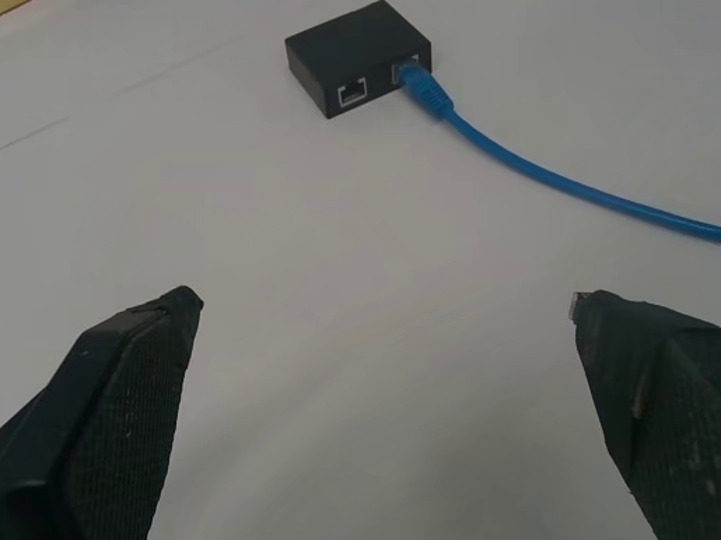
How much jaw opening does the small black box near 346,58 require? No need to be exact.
6 cm

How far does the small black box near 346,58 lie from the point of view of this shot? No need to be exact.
24 cm

